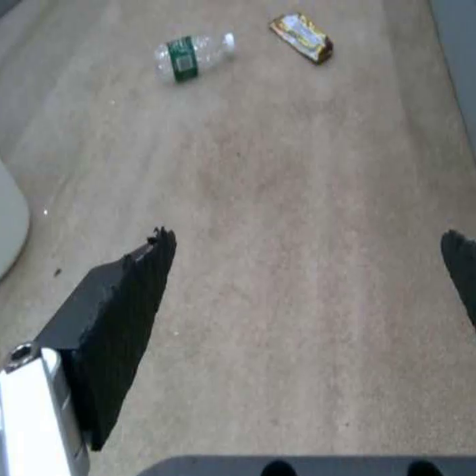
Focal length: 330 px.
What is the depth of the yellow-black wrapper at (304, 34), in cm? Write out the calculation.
Real span ≈ 7.6 cm
Endpoints: (293, 48), (313, 23)
Span in the image = sqrt((313 - 293)^2 + (48 - 23)^2) = 32 px
Distance = focal length * real span / span in the image = 330 * 7.6 / 32 = 78.4 cm
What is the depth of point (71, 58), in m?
0.821
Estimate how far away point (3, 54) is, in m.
0.855
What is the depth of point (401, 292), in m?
0.443
